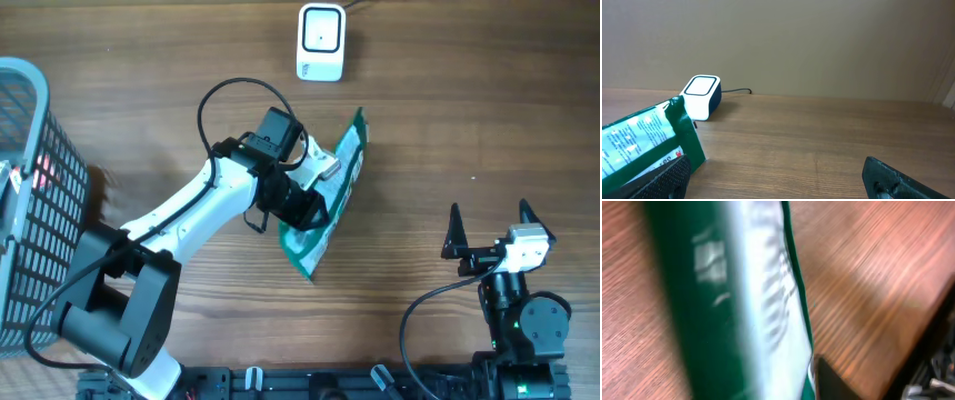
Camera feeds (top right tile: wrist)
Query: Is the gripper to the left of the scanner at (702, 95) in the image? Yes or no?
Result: no
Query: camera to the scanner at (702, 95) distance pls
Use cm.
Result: 46.5 cm
